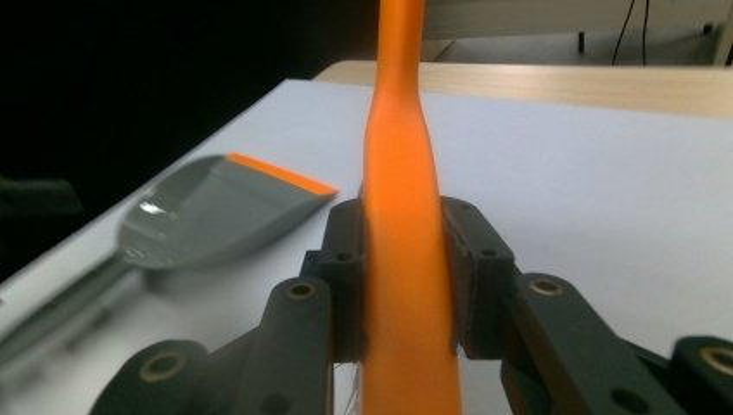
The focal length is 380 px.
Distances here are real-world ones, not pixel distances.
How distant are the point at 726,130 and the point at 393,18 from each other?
0.256 metres

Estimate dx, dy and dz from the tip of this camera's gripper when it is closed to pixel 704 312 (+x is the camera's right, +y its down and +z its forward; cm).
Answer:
(14.4, 4.1, 5.6)

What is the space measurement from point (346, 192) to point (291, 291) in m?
0.246

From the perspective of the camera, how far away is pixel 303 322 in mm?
61

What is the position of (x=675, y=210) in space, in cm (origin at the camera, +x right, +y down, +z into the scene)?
(17.3, 0.2, 20.8)

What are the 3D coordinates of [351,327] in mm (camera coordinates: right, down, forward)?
(-3, 25, 76)

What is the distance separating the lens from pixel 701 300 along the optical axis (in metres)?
0.172

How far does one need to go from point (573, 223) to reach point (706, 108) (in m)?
0.170

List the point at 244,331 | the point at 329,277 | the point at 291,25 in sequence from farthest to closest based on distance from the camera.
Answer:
1. the point at 291,25
2. the point at 244,331
3. the point at 329,277

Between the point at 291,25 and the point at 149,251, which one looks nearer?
the point at 149,251

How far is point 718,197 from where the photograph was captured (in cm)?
20.5

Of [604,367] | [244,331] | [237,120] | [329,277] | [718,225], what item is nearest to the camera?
[604,367]

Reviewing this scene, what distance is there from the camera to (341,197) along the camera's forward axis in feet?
1.023

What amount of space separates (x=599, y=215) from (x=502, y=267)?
18.5 cm

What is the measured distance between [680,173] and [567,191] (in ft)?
0.203

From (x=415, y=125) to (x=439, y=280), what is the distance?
44 millimetres

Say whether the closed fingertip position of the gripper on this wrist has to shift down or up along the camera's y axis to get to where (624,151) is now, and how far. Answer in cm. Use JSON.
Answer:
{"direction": "up", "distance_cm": 4.4}

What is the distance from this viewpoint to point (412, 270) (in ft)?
0.282

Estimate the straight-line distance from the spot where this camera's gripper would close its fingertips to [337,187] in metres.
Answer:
0.216

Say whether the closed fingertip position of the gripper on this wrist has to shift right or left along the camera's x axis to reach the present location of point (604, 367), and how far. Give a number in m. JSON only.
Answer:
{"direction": "right", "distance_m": 0.023}

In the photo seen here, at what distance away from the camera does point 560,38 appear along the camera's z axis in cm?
166.7

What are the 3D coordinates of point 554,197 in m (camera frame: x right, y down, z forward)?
(0.121, -0.005, 0.241)

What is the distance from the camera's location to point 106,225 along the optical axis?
411 millimetres

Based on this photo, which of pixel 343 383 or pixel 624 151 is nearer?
pixel 343 383

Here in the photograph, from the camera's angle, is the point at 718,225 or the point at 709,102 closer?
the point at 718,225

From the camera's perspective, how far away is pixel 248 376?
0.165ft

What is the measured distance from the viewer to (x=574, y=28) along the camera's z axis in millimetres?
1198
